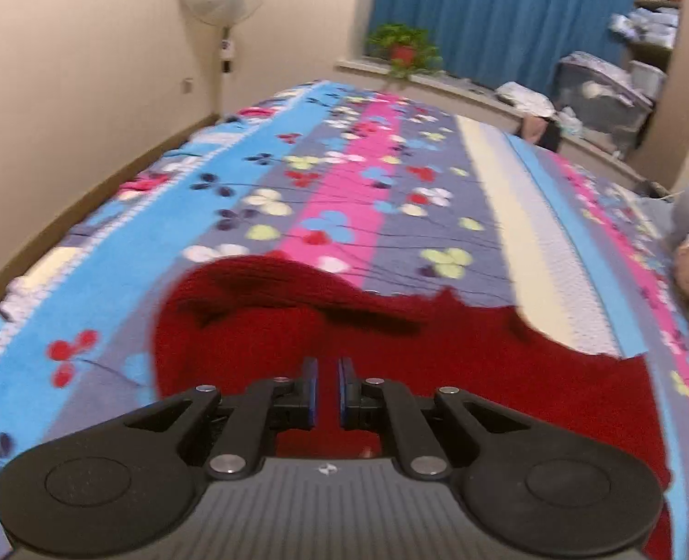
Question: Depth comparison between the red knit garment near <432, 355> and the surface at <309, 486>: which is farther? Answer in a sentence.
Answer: The red knit garment near <432, 355> is deeper.

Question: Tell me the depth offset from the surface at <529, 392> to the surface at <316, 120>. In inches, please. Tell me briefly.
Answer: 19.9 in, approximately.

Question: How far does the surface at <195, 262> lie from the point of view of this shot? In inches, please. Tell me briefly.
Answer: 14.2 in.

